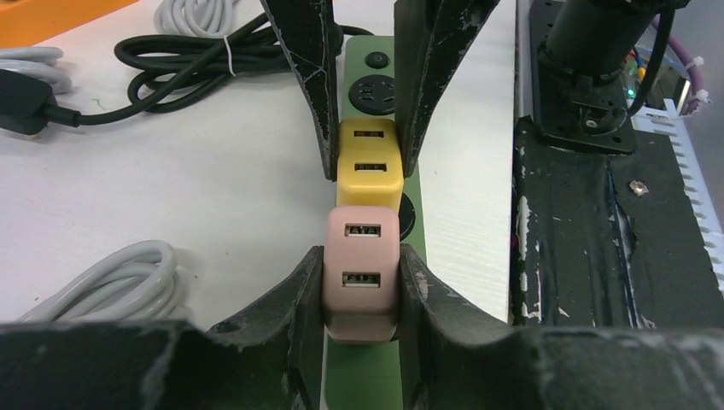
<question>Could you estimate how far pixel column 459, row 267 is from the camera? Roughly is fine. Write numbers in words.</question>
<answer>twenty-two centimetres</answer>
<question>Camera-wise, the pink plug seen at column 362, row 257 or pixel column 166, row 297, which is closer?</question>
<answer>the pink plug seen at column 362, row 257</answer>
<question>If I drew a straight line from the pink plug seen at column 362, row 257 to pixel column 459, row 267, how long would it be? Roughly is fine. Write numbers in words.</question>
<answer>eleven centimetres</answer>
